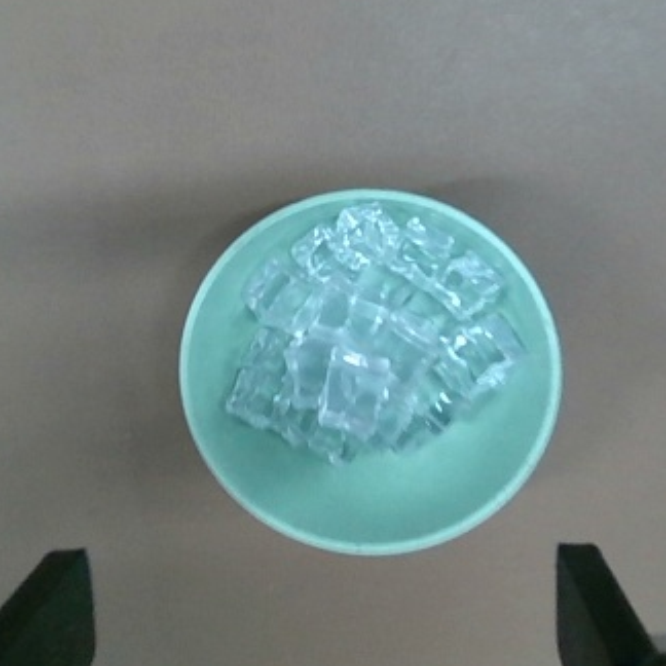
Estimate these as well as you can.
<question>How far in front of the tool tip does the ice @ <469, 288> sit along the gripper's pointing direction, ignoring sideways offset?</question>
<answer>13.5 centimeters</answer>
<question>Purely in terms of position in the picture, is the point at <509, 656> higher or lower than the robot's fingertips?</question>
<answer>lower</answer>
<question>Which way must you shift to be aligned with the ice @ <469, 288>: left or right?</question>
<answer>right</answer>
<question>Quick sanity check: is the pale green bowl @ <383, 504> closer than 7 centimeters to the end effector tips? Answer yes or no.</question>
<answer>no</answer>
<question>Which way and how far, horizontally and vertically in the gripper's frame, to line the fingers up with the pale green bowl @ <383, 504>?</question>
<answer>1.5 centimeters right, then 4.5 centimeters down</answer>
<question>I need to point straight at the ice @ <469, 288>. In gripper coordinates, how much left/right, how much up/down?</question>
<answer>4.6 centimeters right, then 3.8 centimeters up</answer>
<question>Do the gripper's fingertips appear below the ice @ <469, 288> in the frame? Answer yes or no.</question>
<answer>yes</answer>
